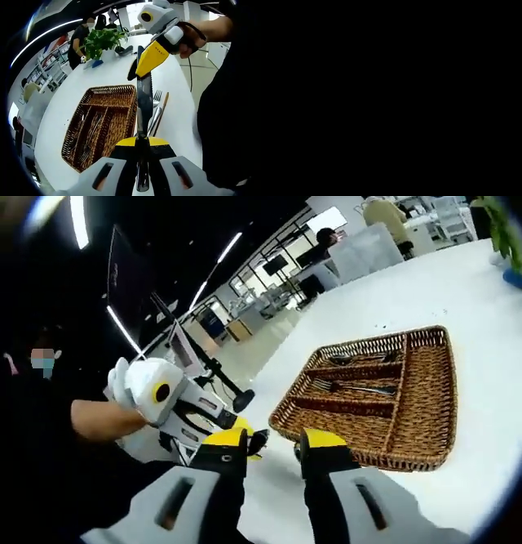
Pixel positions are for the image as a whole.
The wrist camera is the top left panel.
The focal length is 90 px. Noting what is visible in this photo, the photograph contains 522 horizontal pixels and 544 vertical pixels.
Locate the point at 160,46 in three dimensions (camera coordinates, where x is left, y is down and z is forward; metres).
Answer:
(-0.029, -0.071, 0.094)

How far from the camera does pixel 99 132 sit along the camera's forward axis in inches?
8.99

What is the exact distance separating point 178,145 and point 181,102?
0.157m

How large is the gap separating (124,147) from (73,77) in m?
0.932

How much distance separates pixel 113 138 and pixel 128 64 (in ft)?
1.545

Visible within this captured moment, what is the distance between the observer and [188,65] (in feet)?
5.398

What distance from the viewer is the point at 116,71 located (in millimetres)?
511

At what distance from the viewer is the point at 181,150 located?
19.6 centimetres

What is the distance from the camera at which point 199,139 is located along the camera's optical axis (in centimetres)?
19.8

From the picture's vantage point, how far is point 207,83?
123.7cm

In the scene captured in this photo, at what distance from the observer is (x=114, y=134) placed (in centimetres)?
26.0

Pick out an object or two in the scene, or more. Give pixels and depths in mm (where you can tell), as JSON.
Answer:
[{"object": "steel handle", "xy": [154, 118], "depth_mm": 276}, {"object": "loose fork", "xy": [156, 97], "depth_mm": 329}, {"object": "potted plant", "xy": [104, 40], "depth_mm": 458}, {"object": "steel knife", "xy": [144, 102], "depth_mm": 100}, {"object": "wicker cutlery tray", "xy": [122, 91], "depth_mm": 353}, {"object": "person", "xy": [79, 44]}]

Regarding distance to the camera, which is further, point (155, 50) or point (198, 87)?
point (198, 87)

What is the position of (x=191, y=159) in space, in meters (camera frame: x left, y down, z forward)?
(-0.149, 0.169, 0.169)

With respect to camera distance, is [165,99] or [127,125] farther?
[165,99]

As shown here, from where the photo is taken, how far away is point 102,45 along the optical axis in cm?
48.6

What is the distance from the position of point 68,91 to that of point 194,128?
812 mm

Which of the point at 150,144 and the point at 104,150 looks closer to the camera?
the point at 150,144
